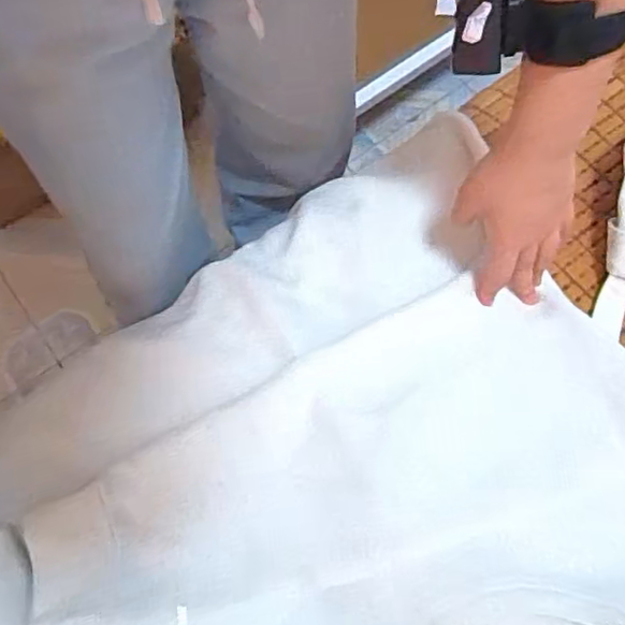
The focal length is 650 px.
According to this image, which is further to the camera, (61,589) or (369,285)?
(369,285)

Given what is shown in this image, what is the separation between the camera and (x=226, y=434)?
19.18 inches

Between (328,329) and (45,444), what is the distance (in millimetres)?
232

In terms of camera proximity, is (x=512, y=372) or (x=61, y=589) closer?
(x=61, y=589)

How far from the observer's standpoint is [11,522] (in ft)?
1.493

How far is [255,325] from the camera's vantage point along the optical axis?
52.4 cm

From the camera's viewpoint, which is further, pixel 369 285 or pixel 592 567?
pixel 369 285

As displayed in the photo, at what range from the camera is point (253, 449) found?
48.5 centimetres

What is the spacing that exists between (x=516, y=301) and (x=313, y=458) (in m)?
0.209

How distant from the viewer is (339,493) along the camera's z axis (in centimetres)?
47.0

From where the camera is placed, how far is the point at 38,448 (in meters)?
0.499

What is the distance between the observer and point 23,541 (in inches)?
17.99

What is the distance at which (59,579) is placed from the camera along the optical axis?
0.446 m

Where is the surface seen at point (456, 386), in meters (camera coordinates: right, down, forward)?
(0.111, 0.054, 0.501)

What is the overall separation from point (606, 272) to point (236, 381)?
0.315 meters

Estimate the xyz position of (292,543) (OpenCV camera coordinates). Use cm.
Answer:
(-1.3, 15.9, 46.4)

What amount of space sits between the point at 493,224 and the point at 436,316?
0.094 m

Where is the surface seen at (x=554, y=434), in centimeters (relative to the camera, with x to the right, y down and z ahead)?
(17.7, 8.7, 48.0)

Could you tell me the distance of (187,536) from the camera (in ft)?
1.527

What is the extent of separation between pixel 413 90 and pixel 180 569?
1018mm

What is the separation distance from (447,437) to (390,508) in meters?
0.066
